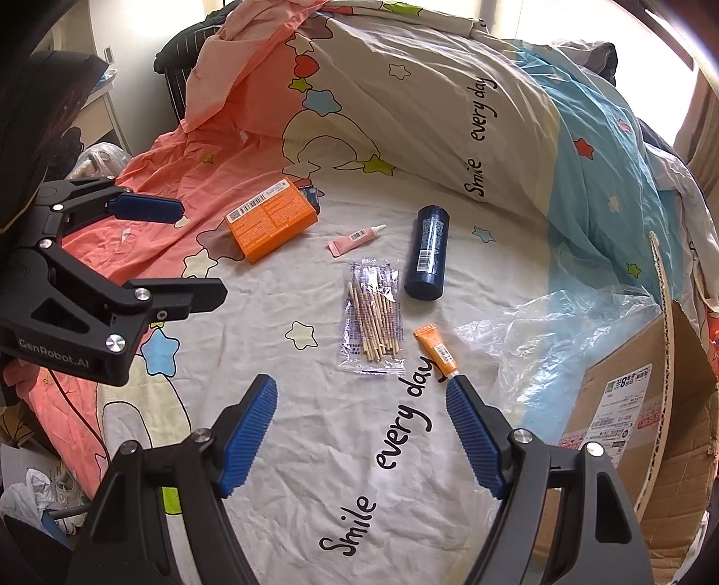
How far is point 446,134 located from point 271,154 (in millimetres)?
314

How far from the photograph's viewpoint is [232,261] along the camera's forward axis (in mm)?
317

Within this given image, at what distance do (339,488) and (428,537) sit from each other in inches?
3.78

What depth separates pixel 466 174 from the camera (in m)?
0.355

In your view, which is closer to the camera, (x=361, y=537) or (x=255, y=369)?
(x=361, y=537)

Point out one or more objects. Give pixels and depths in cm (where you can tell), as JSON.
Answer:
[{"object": "orange box", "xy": [270, 218], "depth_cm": 30.9}, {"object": "small pink tube", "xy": [355, 239], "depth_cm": 32.7}, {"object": "dark blue bottle", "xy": [427, 251], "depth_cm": 29.8}, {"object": "bunched duvet", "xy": [404, 90], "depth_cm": 30.7}, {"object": "small orange tube", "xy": [437, 350], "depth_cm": 25.9}, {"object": "open cardboard box", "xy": [637, 419]}]

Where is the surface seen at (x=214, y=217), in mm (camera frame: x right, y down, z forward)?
(-217, -135, 356)

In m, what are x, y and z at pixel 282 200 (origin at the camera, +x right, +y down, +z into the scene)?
(-0.097, -0.135, 0.316)

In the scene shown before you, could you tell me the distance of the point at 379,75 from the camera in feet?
0.999

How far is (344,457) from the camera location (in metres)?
0.216

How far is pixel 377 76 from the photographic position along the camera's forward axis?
306mm

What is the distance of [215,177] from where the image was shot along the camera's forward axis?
0.381 m

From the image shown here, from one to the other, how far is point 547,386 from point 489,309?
114 millimetres

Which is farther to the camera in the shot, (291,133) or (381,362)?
(291,133)

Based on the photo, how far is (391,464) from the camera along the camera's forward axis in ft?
0.702

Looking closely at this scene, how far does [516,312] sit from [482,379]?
9.3 cm

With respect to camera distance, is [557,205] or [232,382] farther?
[557,205]

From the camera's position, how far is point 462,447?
0.220 m
